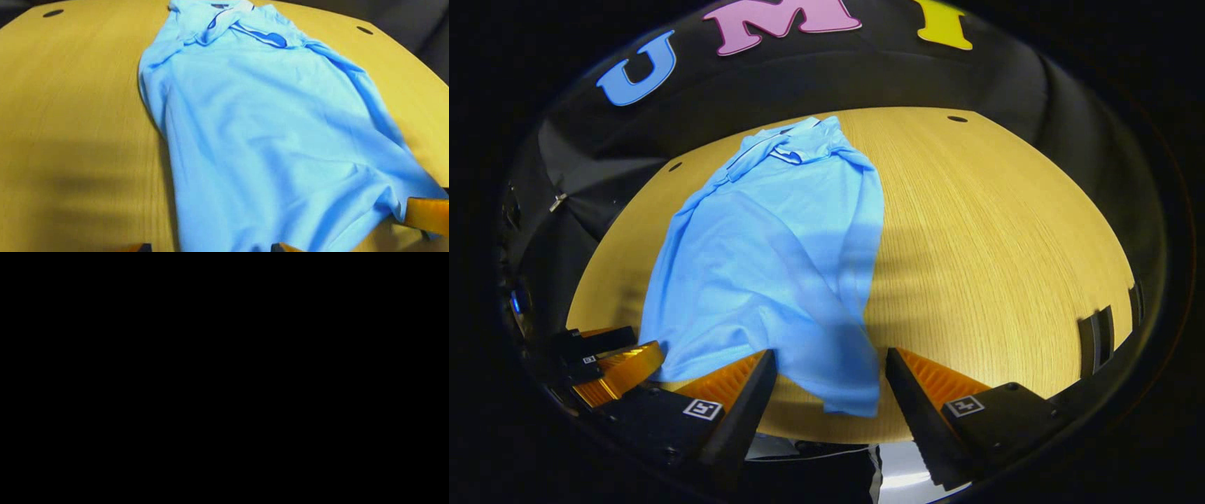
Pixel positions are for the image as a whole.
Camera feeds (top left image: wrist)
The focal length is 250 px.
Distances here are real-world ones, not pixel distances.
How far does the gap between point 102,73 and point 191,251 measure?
0.792 feet

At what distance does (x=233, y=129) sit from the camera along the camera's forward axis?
21.7 cm

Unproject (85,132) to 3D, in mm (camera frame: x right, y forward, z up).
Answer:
(-125, 199, -4)

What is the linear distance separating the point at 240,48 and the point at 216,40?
38 millimetres

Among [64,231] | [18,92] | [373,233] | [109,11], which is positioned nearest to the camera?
[64,231]

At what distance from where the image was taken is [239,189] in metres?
0.175

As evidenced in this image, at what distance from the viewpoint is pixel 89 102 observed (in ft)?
0.740

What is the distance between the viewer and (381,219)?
0.544 feet

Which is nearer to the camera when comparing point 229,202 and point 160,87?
point 229,202

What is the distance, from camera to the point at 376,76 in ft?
1.188

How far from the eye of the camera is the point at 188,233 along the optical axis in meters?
0.143

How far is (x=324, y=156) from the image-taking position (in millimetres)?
208

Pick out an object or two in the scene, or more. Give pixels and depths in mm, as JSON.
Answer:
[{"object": "light blue polo shirt", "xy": [261, 144], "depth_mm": 208}, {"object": "wooden table", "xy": [28, 129], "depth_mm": 190}]

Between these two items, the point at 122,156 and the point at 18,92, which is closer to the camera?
the point at 122,156

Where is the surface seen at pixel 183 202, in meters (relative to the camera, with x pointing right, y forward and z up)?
(-0.027, 0.157, -0.058)

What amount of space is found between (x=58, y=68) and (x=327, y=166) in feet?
1.111

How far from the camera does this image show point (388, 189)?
17.4 centimetres

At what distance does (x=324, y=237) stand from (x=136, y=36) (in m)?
0.372
